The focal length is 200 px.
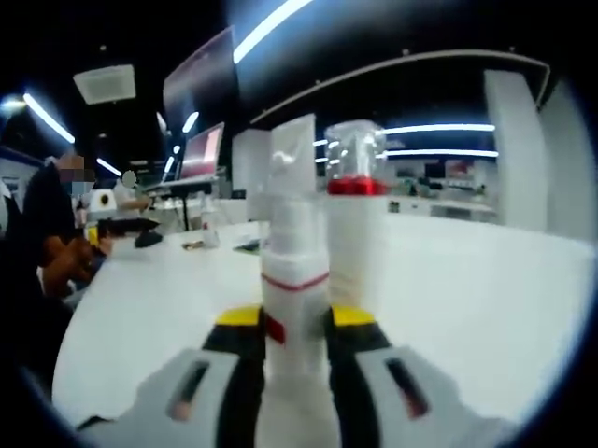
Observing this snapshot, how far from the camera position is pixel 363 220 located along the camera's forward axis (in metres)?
0.113

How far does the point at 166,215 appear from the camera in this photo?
1495 millimetres

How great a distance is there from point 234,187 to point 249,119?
1799mm

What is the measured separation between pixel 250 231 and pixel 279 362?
1.740 feet

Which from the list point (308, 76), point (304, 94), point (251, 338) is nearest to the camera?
point (251, 338)

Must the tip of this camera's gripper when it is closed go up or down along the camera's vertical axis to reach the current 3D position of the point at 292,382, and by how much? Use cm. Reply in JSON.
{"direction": "down", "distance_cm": 5.5}

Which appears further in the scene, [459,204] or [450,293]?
[459,204]

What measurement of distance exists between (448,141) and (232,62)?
5.451 metres

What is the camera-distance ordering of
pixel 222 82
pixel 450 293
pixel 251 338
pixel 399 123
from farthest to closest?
pixel 399 123 > pixel 222 82 > pixel 450 293 > pixel 251 338

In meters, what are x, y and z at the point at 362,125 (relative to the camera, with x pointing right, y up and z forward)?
(0.043, 0.063, 0.113)

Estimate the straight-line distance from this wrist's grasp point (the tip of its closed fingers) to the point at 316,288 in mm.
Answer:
44

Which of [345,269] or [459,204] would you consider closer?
[345,269]

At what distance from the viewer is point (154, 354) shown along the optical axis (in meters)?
0.103

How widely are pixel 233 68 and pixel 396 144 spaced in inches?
207.32

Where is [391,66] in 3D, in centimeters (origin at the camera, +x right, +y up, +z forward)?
(141.6, 229.3, 197.1)

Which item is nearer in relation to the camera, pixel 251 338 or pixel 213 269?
pixel 251 338

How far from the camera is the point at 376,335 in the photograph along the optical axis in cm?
7.2

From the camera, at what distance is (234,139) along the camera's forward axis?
477.6 centimetres

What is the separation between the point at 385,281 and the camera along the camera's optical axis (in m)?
0.243

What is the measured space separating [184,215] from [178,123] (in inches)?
37.06

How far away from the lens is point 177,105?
0.756 metres

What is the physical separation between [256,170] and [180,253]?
4.635 meters

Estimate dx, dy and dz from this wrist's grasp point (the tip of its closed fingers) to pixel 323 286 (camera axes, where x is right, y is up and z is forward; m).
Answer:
(0.002, 0.022, -0.033)

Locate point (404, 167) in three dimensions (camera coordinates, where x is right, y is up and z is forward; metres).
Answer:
(2.940, 1.453, 4.652)

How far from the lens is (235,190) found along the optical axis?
4.742 meters

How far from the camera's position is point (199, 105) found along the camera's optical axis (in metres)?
0.697

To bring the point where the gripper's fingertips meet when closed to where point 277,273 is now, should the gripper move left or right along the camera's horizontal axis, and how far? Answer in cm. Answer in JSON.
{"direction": "left", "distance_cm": 2.0}
